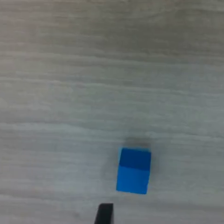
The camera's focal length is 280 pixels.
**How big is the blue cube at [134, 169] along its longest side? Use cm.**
4 cm.

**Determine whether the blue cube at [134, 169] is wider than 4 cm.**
Nope.

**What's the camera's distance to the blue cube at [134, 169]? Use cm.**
22 cm.

